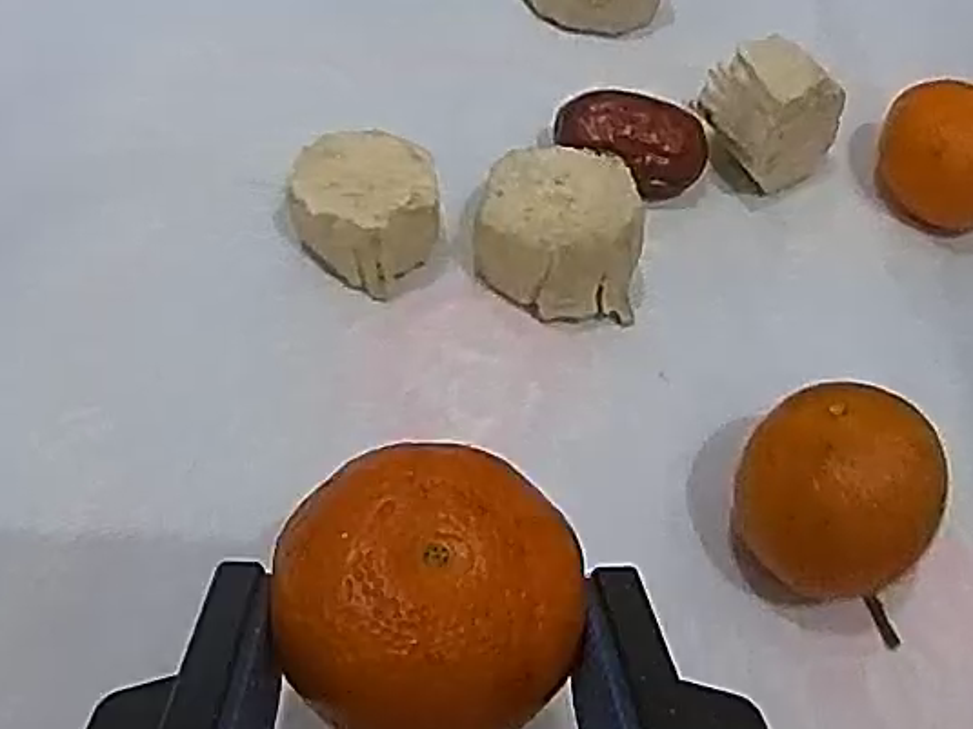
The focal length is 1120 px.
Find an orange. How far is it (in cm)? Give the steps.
Position in the image: (431, 622)
Opposite edges: (270, 601), (586, 601)
Size in pixels = 586 - 270 = 316 px
Real size: about 3.2 cm
Depth = focal length * real size / size in pixels = 1120 * 3.2 / 316 = 11.3 cm
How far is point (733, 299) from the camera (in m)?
0.200
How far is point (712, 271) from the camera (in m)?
0.203
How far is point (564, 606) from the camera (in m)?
0.110
